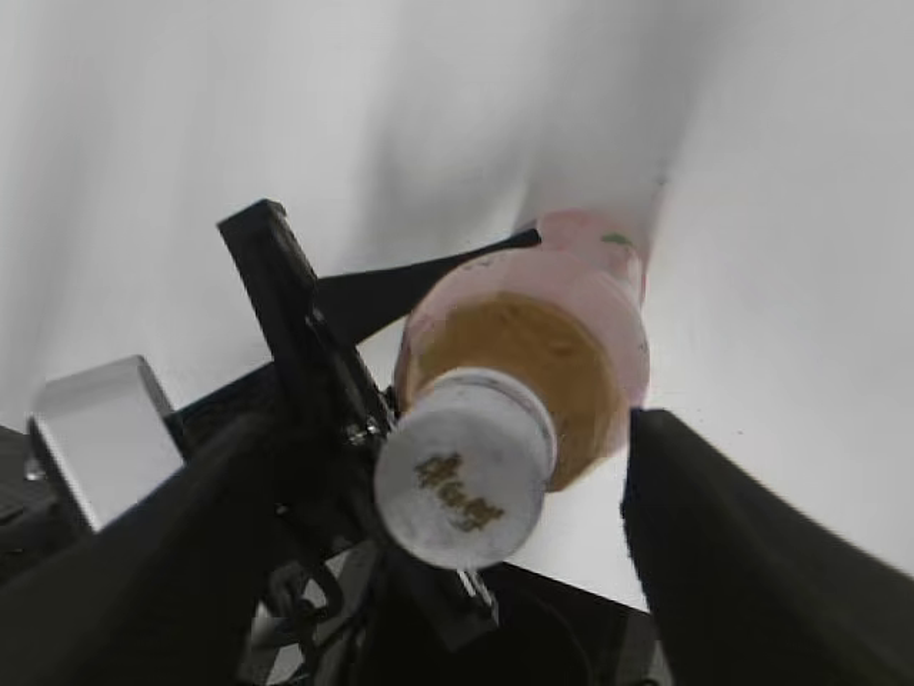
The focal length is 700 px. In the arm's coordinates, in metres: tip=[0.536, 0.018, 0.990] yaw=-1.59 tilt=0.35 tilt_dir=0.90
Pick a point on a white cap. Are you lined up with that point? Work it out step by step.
White cap: pixel (467, 460)
Going straight down, the gripper lands at: (453, 464)
Gap right in the image ~ 0.003 m
Gap up in the image ~ 0.001 m
Image right, in the arm's axes = (cos(yaw), sin(yaw)) = (cos(-1.59), sin(-1.59)) = (-0.019, -1.000)
Image up, in the arm's axes = (-sin(yaw), cos(yaw)) = (1.000, -0.019)
Move = gap right * image right + gap up * image up = 0.003 * (-0.019, -1.000) + 0.001 * (1.000, -0.019) = (0.001, -0.003) m
Target = tip + move = (0.536, 0.018) + (0.001, -0.003) = (0.537, 0.015) m
Distance to move = sqrt(0.001**2 + (-0.003)**2) = 0.003 m
Lined up (within 0.02 m)? 0.003 < 0.02, so yes
